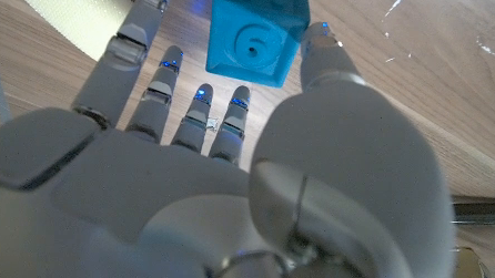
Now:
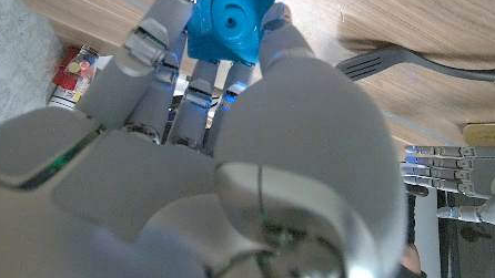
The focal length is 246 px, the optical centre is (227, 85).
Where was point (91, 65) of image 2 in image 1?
out of view
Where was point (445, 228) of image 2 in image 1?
out of view
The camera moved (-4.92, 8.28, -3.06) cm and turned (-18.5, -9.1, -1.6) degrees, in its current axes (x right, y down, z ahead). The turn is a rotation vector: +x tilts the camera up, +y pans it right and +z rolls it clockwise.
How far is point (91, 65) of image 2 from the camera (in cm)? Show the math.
Same point in image 1: out of view, so can't triangulate
Estimated depth ≈ 86.5 cm
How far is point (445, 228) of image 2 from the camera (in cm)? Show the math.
Same point in image 1: out of view, so can't triangulate
Estimated depth ≈ 177.2 cm
